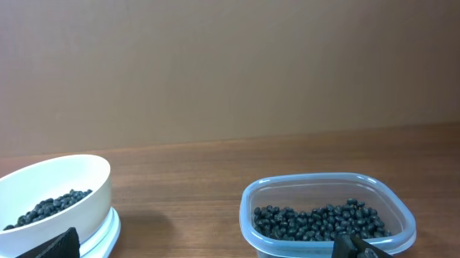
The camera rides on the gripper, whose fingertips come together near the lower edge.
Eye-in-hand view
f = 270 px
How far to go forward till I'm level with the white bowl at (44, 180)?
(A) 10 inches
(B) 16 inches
A
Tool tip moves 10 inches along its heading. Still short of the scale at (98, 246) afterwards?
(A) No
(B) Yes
A
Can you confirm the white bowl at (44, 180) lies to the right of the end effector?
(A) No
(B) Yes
A
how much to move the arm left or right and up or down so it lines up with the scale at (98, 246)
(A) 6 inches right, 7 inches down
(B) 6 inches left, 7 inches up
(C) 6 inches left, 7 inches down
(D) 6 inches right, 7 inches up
C
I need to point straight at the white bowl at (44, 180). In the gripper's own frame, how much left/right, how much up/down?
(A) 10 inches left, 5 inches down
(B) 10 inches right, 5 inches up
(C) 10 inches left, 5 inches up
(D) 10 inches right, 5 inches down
A
